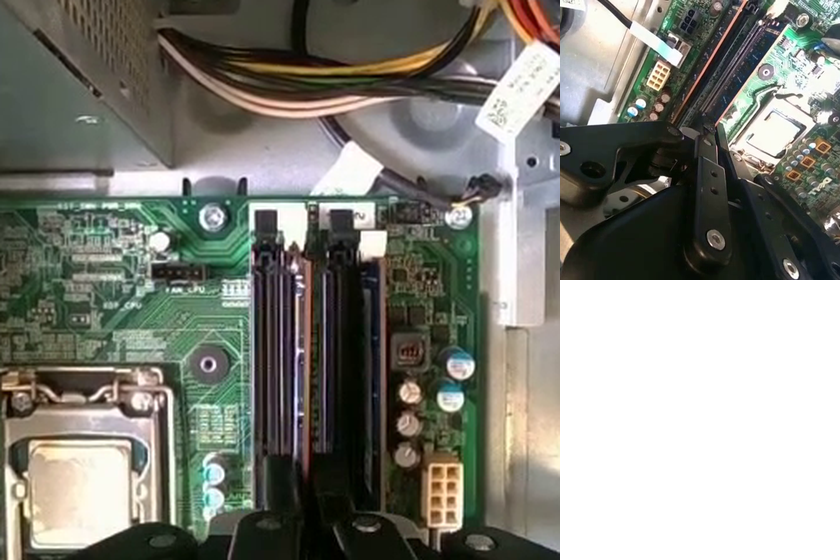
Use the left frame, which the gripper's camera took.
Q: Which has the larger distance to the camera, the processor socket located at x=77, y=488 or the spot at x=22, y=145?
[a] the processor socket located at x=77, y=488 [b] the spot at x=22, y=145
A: a
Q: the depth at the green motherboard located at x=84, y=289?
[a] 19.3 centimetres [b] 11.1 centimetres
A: a
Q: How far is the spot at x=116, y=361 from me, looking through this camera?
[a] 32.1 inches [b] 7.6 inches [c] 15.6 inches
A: b
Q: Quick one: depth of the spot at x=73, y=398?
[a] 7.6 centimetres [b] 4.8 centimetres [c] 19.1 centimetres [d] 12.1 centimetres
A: c
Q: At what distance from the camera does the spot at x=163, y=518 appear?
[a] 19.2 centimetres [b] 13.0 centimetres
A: a
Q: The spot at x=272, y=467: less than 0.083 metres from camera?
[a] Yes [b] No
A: b
